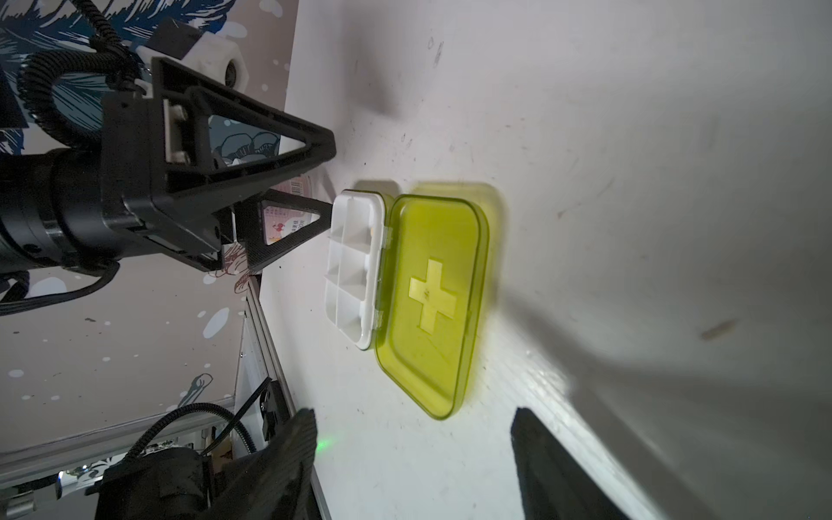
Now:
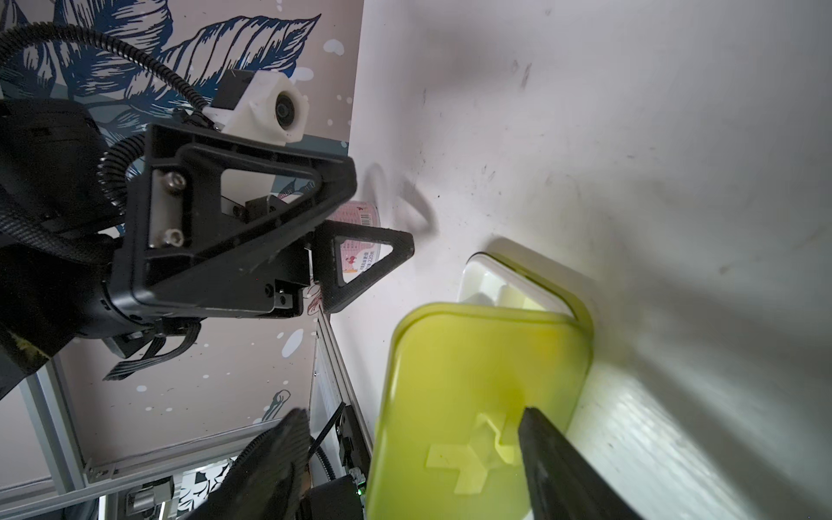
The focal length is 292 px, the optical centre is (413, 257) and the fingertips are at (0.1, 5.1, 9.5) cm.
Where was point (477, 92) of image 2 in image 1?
[401, 65]
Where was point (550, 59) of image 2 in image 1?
[460, 41]
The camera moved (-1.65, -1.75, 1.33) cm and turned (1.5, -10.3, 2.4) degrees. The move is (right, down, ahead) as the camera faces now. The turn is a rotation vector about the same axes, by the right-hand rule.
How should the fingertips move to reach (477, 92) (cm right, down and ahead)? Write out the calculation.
Match in image 1: (401, 65)
Lens distortion: small
Without the rotation = (401, 65) rotated by (-1.5, 10.3, -2.4) degrees = (446, 74)
Parallax in x = 446 − 477 = -31 px
Pixels from centre = 446 − 413 = 33 px
Depth = (focal length × move right − pixels from centre × move ahead) ÷ parallax = (292 × (-1.65) − 33 × 1.33) ÷ (-31) = (-481.8 − 43.89) ÷ (-31) = -525.69 ÷ (-31) = 17.0 cm
Right of the camera ≈ 3.7 cm
Down from the camera ≈ -8.9 cm
Offset = (right, down, depth) − fingertips = (3.7, -8.9, 17.0) − (0.1, 5.1, 9.5) = (3.6, -14.0, 7.5) cm
Is that point where the fingertips would close? no
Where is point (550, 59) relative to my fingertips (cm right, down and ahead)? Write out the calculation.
Match in image 1: (460, 41)
Lens distortion: small
Without the rotation = (460, 41) rotated by (-1.5, 10.3, -2.4) degrees = (505, 41)
Parallax in x = 505 − 550 = -45 px
Pixels from centre = 505 − 413 = 92 px
Depth = (focal length × move right − pixels from centre × move ahead) ÷ parallax = (292 × (-1.65) − 92 × 1.33) ÷ (-45) = (-481.8 − 122.36) ÷ (-45) = -604.16 ÷ (-45) = 13.4 cm
Right of the camera ≈ 6.3 cm
Down from the camera ≈ -8.5 cm
Offset = (right, down, depth) − fingertips = (6.3, -8.5, 13.4) − (0.1, 5.1, 9.5) = (6.2, -13.6, 3.9) cm
Is that point where the fingertips would close? no
